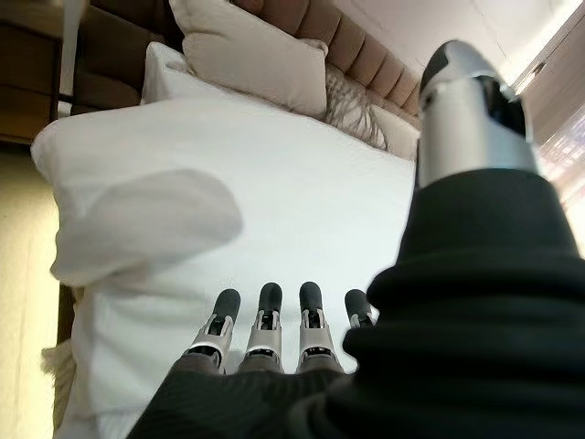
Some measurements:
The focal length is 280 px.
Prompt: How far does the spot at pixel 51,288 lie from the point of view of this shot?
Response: about 56 centimetres

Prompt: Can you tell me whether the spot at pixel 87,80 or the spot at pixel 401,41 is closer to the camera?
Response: the spot at pixel 87,80

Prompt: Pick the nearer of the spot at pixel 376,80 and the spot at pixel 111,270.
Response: the spot at pixel 111,270

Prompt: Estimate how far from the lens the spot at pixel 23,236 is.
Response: about 60 centimetres

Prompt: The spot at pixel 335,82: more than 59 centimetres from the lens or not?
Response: yes

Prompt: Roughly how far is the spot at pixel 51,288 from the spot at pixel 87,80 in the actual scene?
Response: about 63 centimetres

